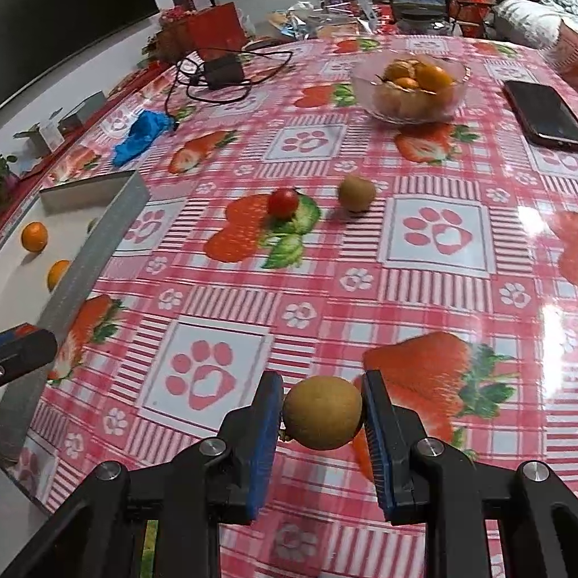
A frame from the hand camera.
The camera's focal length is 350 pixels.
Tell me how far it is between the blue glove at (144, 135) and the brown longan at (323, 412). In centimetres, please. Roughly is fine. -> 47cm
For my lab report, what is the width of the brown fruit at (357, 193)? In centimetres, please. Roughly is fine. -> 3cm
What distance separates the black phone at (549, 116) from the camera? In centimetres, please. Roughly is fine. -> 28cm
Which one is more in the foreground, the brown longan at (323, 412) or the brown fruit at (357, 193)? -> the brown longan
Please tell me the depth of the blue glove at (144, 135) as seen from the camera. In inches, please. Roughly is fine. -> 16in
